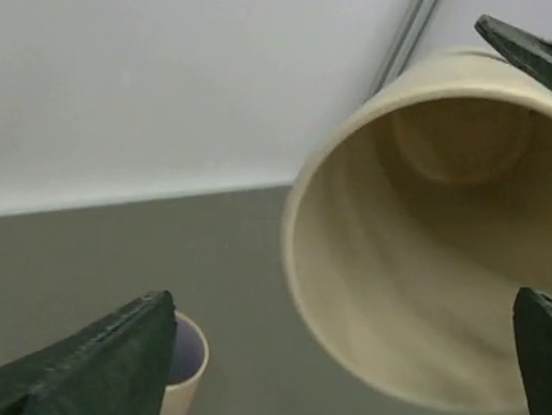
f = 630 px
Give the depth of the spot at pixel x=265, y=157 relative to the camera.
~98.4cm
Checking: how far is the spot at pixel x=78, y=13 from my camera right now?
~68.0cm
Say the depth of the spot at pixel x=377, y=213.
~19.4cm
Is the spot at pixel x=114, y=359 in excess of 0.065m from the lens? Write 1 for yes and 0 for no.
1
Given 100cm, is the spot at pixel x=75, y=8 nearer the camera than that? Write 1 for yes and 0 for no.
1
